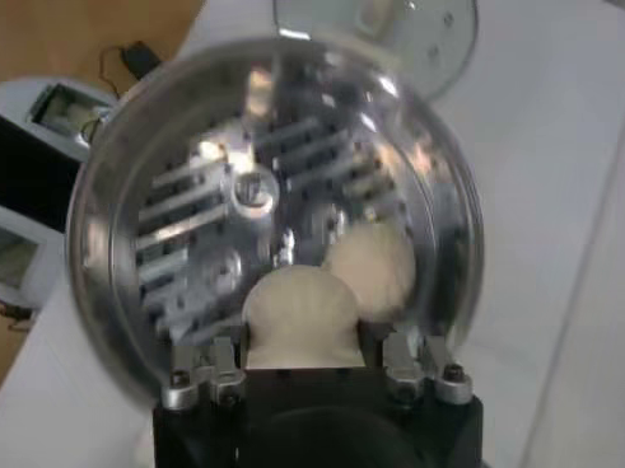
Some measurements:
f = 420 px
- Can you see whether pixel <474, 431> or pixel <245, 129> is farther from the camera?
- Pixel <245, 129>
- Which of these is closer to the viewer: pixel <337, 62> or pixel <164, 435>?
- Pixel <164, 435>
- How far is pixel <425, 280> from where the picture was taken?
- About 350mm
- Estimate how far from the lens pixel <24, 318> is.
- About 1037mm
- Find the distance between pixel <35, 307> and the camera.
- About 989mm
